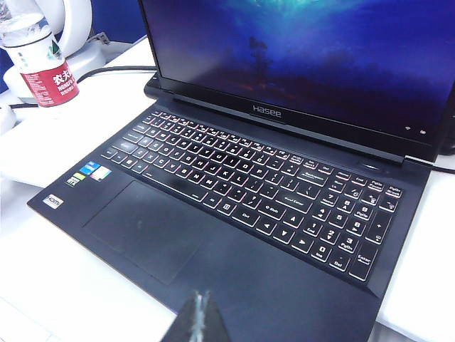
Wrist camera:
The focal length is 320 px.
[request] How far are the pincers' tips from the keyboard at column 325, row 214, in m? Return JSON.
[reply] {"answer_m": 0.221}
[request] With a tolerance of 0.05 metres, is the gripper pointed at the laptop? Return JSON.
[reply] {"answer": false}
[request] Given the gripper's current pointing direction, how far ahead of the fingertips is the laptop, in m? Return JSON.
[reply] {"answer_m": 0.208}
